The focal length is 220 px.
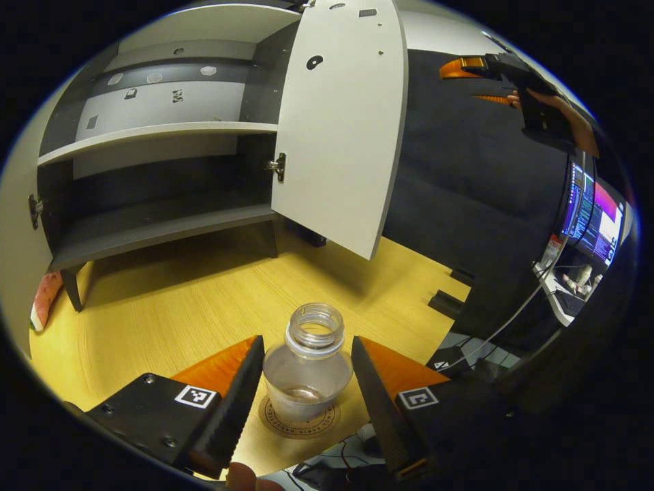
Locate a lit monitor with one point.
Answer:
(595, 221)

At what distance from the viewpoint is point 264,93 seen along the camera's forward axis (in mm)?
376

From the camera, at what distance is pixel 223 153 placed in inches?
18.68

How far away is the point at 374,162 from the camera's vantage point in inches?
9.06

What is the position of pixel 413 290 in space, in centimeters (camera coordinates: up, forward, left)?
(-10.7, 43.2, -18.6)

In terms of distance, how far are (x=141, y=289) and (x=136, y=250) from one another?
0.19m

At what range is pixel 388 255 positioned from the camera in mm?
567

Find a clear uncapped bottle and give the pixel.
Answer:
(308, 372)

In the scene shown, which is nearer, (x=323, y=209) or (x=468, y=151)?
(x=323, y=209)

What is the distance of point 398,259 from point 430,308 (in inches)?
7.80

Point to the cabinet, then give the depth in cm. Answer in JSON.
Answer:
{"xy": [148, 133], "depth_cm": 18.2}

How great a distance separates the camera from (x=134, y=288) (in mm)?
289

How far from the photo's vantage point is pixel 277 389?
0.331ft

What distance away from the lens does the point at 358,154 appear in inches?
9.50

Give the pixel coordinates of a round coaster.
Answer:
(299, 419)

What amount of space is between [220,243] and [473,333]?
51.07 inches

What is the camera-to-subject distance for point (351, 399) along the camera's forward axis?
0.20m

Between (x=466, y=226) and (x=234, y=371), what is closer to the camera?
(x=234, y=371)

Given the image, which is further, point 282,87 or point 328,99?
point 282,87

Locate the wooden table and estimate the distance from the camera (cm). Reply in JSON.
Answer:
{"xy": [182, 307], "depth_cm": 28.8}

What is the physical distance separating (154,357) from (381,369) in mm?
295

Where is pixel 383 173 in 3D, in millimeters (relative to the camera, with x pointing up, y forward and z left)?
(91, 227, -65)
